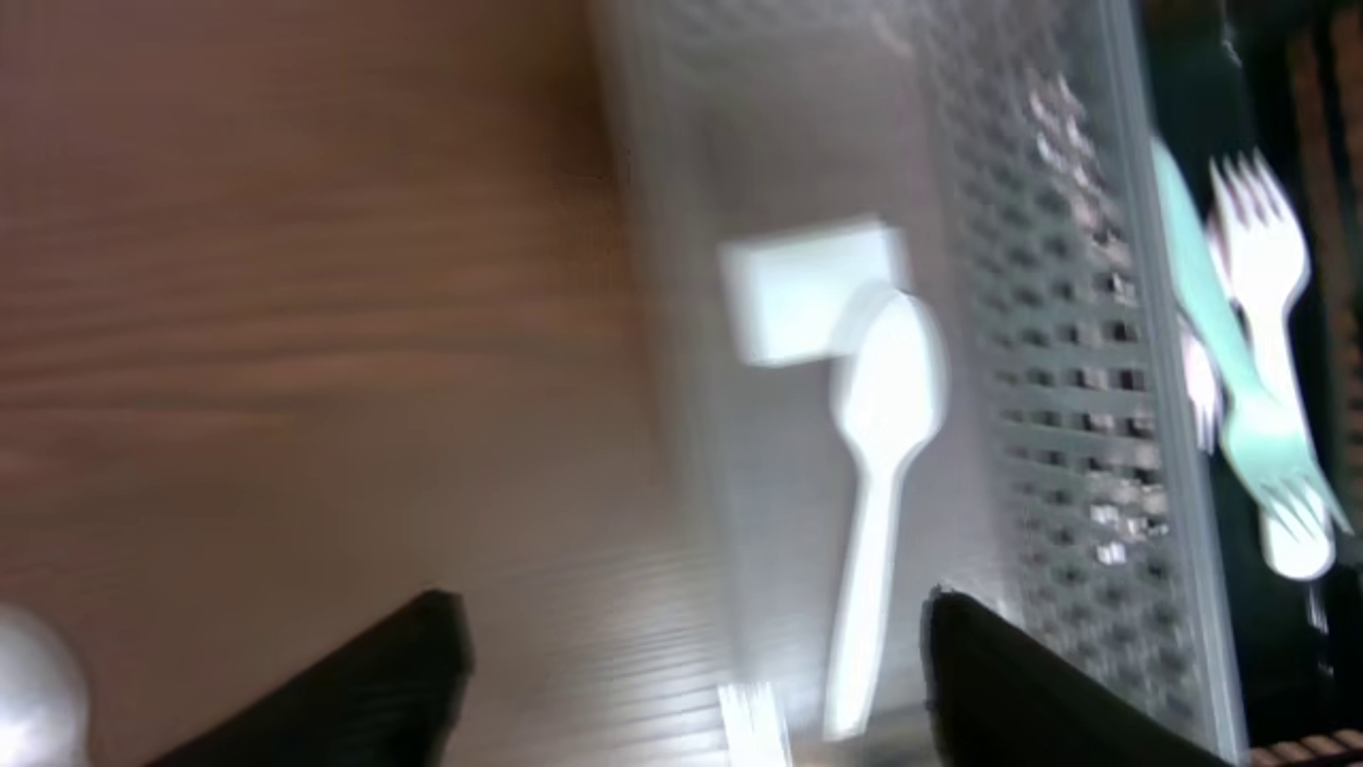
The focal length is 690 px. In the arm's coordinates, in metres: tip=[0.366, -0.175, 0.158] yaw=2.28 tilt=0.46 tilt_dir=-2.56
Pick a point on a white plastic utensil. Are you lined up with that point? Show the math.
White plastic utensil: at (891, 373)
Where the gripper would land: (655, 476)
Error right in the image ≈ 0.088 m
Error up in the image ≈ 0.040 m
Image right, in the arm's axes = (cos(yaw), sin(yaw)) = (cos(2.28), sin(2.28)) = (-0.651, 0.759)
Image up, in the arm's axes = (-sin(yaw), cos(yaw)) = (-0.759, -0.651)
Move = error right * image right + error up * image up = 0.088 * (-0.651, 0.759) + 0.040 * (-0.759, -0.651) = (-0.088, 0.041) m
New position = tip + move = (0.366, -0.175) + (-0.088, 0.041) = (0.278, -0.134) m
Length of the move = sqrt((-0.088)^2 + 0.041^2) = 0.097 m
Lined up (within 0.02 m)? 0.097 >= 0.02, so no
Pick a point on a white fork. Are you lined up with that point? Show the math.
White fork: at (1261, 231)
Where the gripper would land: (655, 476)
Error right in the image ≈ 0.224 m
Error up in the image ≈ 0.095 m
Image right, in the arm's axes = (cos(yaw), sin(yaw)) = (cos(2.28), sin(2.28)) = (-0.651, 0.759)
Image up, in the arm's axes = (-sin(yaw), cos(yaw)) = (-0.759, -0.651)
Move = error right * image right + error up * image up = 0.224 * (-0.651, 0.759) + 0.095 * (-0.759, -0.651) = (-0.218, 0.108) m
New position = tip + move = (0.366, -0.175) + (-0.218, 0.108) = (0.148, -0.067) m
Length of the move = sqrt((-0.218)^2 + 0.108^2) = 0.243 m
Lined up (within 0.02 m)? 0.243 >= 0.02, so no
